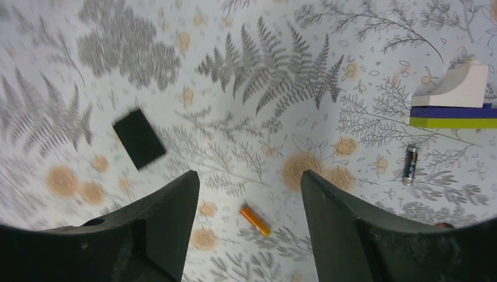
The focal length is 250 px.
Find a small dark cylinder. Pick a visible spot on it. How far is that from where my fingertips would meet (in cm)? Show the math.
Where the fingertips would meet: pixel (249, 175), depth ≈ 14.9 cm
Small dark cylinder: pixel (411, 164), depth ≈ 26.7 cm
Ahead = object depth - fingertip depth = 26.7 - 14.9 = 11.8 cm
Right of the fingertips ≈ 17.1 cm
Down from the fingertips ≈ 0.4 cm
Straight-line distance = √(ahead² + right² + down²) = √(11.8² + 17.1² + 0.4²) = 20.8 cm
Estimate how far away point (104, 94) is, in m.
0.289
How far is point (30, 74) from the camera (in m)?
0.292
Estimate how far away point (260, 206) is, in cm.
29.4
